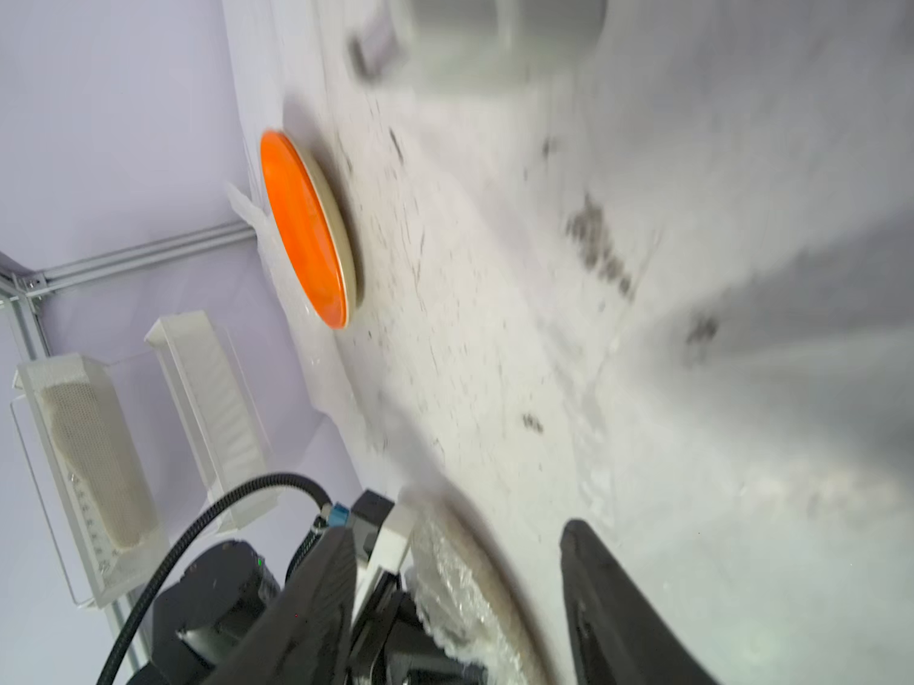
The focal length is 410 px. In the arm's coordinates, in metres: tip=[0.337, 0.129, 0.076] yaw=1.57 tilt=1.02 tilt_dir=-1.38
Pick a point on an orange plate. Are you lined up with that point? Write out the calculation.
Orange plate: pixel (296, 206)
Where the gripper would land if lowered vertically: (635, 428)
Offset right in the picture ~ -0.318 m
Offset up in the picture ~ -0.038 m, ignoring height (the point only appears above the landing spot because of the viewpoint)
Picture right, in the arm's axes = (cos(yaw), sin(yaw)) = (cos(1.57), sin(1.57)) = (0.001, 1.000)
Picture up, in the arm's axes = (-sin(yaw), cos(yaw)) = (-1.000, 0.001)
Move = offset right * picture right + offset up * picture up = -0.318 * (0.001, 1.000) + (-0.038) * (-1.000, 0.001) = (0.038, -0.318) m
New position = tip + move = (0.337, 0.129) + (0.038, -0.318) = (0.375, -0.189) m
Distance to move = sqrt(0.038**2 + (-0.318)**2) = 0.320 m
Lined up (within 0.02 m)? 0.320 >= 0.02, so no
